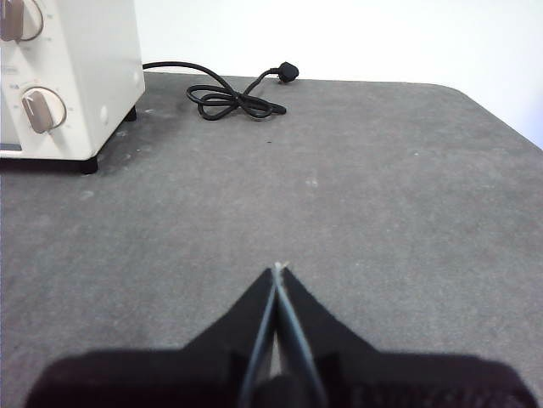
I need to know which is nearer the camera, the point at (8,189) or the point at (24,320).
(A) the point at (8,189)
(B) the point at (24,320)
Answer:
B
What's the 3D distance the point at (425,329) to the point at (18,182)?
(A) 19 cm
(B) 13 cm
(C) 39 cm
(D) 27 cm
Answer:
C
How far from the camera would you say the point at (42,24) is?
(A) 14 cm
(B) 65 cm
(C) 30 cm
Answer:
C
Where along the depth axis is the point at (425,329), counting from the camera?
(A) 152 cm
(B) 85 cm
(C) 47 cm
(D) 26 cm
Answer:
D
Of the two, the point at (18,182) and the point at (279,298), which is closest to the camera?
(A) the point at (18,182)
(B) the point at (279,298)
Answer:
B
